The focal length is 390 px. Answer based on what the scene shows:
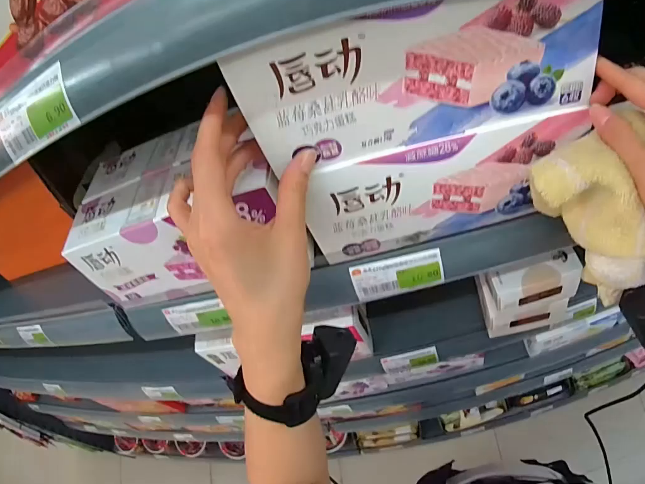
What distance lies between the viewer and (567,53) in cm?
18.5

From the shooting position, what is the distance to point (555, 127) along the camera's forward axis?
229mm

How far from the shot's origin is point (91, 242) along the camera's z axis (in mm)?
306

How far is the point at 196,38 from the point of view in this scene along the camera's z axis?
0.529 ft

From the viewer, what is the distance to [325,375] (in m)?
0.31

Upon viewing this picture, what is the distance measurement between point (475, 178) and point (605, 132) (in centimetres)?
10.3

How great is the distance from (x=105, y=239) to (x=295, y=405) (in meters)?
0.21

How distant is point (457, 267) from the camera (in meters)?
0.34

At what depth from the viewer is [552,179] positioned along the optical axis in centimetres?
20.4

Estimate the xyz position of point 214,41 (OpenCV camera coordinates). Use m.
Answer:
(-0.056, -0.093, 0.164)

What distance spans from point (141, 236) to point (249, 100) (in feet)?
0.51

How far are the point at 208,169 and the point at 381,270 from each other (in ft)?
0.61

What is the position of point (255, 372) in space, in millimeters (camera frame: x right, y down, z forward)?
(-47, 87, 249)

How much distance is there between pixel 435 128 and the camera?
23.6 centimetres

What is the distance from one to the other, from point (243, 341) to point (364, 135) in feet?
0.50

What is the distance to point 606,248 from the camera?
0.21m

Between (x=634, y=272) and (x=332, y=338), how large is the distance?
0.24 metres

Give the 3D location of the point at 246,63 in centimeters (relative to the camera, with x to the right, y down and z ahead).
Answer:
(-4.4, -9.4, 19.3)
